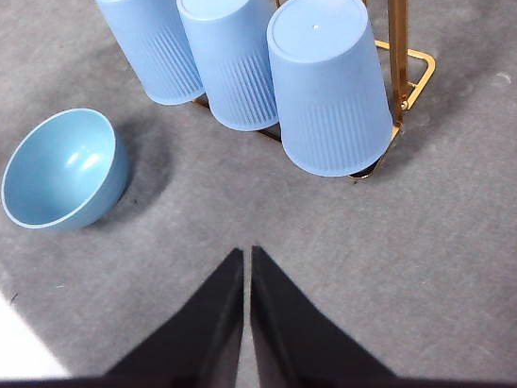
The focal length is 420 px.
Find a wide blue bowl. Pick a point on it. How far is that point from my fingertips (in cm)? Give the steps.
Where the fingertips would meet: pixel (248, 262), depth ≈ 12.3 cm
Wide blue bowl: pixel (66, 173), depth ≈ 43.3 cm
Ahead = object depth - fingertip depth = 43.3 - 12.3 = 31.0 cm
Right of the fingertips ≈ -18.2 cm
Down from the fingertips ≈ -1.6 cm
Total distance = √(ahead² + right² + down²) = √(31.0² + (-18.2)² + (-1.6)²) = 36.0 cm
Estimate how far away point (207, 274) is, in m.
0.35
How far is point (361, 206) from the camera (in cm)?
33.0
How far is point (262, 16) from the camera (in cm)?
28.0
